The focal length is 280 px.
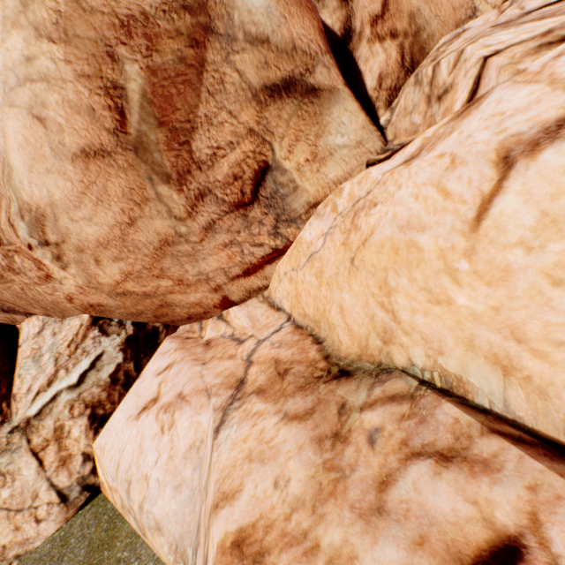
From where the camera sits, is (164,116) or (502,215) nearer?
(502,215)

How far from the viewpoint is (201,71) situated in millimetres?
5676

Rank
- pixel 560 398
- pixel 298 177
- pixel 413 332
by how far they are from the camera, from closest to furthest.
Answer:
pixel 560 398, pixel 413 332, pixel 298 177

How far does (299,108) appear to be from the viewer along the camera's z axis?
623cm

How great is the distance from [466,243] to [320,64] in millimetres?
5583

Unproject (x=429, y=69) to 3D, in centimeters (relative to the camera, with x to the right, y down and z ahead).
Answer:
(287, -416, 552)

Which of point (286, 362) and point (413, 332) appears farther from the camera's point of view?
point (286, 362)

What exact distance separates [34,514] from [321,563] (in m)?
7.76

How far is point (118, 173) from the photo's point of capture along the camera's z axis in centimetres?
501

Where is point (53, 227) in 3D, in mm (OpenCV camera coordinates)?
(-4457, -1073, 5496)

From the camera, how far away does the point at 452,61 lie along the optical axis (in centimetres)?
477

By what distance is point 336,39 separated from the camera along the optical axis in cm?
700

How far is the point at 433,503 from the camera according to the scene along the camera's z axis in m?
1.95

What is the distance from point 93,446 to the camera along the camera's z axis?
654cm

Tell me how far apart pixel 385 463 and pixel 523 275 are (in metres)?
2.08

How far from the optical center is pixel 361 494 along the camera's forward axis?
2268 mm

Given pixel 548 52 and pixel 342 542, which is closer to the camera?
pixel 342 542

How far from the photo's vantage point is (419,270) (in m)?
3.42

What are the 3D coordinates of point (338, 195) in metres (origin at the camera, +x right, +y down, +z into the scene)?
(1.15, -1.78, 5.78)

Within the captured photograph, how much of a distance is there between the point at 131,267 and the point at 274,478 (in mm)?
5069

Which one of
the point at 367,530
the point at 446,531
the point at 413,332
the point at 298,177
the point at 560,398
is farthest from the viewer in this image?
the point at 298,177

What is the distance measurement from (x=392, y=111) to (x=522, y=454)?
27.4 feet

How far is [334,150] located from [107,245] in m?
5.25
